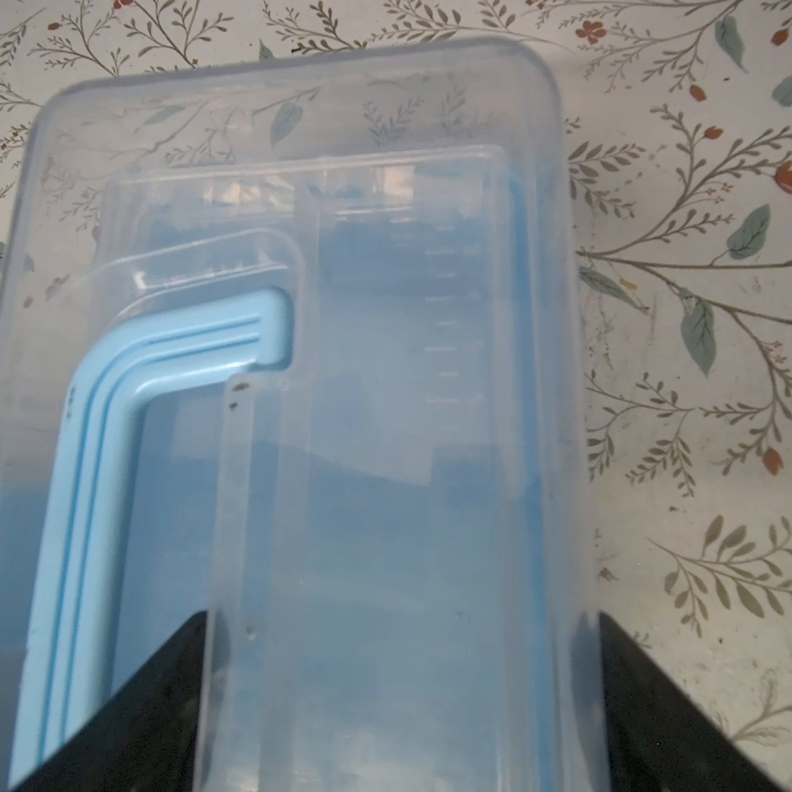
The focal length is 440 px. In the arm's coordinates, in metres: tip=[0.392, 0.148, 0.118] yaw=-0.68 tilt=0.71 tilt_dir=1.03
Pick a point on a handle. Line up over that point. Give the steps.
Handle: pixel (100, 480)
Going straight down, the gripper lands at: (426, 564)
Gap right in the image: about -0.066 m
Gap up in the image: about 0.031 m
Image right, in the arm's axes = (cos(yaw), sin(yaw)) = (cos(-0.68), sin(-0.68)) = (0.778, -0.629)
Image up, in the arm's axes = (-sin(yaw), cos(yaw)) = (0.629, 0.778)
Move = gap right * image right + gap up * image up = -0.066 * (0.778, -0.629) + 0.031 * (0.629, 0.778) = (-0.032, 0.066) m
New position = tip + move = (0.392, 0.148) + (-0.032, 0.066) = (0.360, 0.214) m
Length of the move = sqrt((-0.032)^2 + 0.066^2) = 0.073 m
Lined up before the move (within 0.02 m)? 0.073 >= 0.02, so no
